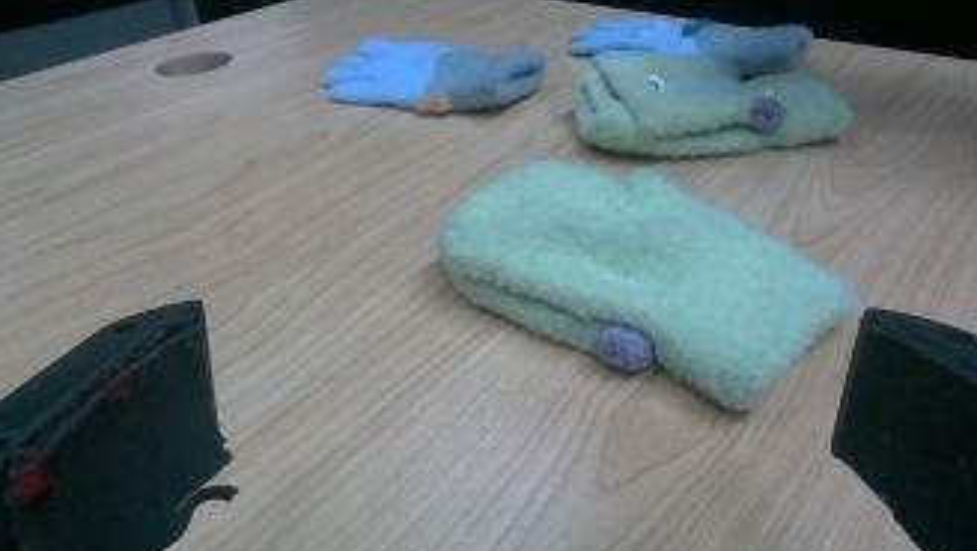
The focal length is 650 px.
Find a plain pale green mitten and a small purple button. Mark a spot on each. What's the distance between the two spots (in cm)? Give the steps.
Plain pale green mitten: at (632, 272), depth ≈ 18.8 cm
Small purple button: at (764, 108), depth ≈ 27.6 cm
Difference in the image plane ≈ 10.9 cm
Depth difference = 27.6 - 18.8 = 8.8 cm
Total distance = √(difference in the image plane² + depth difference²) = √(10.9² + 8.8²) = 14.0 cm
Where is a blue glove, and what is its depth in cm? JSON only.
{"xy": [427, 75], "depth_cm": 35.4}
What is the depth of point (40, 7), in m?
1.46
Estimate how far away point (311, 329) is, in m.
0.20
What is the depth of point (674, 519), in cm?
14.4
